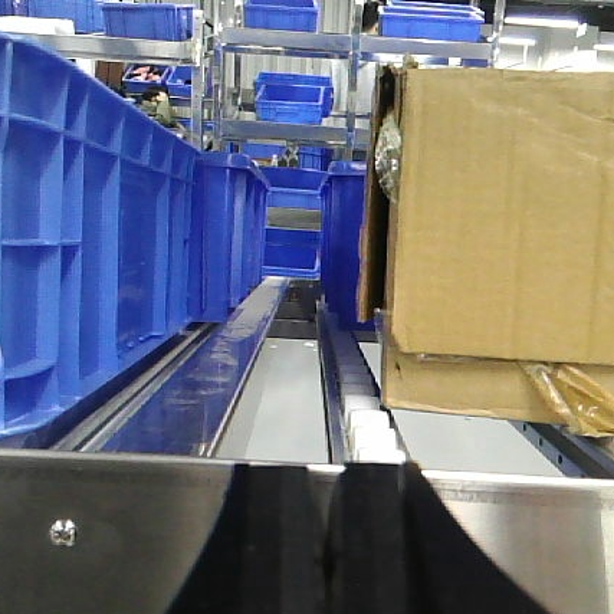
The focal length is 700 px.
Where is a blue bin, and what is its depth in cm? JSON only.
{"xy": [29, 209], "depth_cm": 30.2}
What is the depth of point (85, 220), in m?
0.362
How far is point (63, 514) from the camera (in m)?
0.238
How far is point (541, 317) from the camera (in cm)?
38.7
